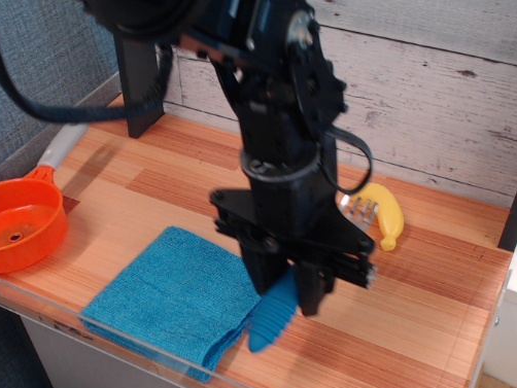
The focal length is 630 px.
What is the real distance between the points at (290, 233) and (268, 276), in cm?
5.8
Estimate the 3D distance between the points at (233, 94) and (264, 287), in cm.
13.2
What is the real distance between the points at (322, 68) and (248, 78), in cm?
4.3
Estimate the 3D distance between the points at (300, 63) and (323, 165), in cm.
8.2
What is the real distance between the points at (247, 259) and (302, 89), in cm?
13.0
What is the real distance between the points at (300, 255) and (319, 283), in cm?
2.0
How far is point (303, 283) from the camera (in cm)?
35.3
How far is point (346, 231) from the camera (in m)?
0.332
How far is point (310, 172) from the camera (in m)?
0.306
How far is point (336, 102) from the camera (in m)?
0.301
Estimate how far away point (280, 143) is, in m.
0.293
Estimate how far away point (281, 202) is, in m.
0.320
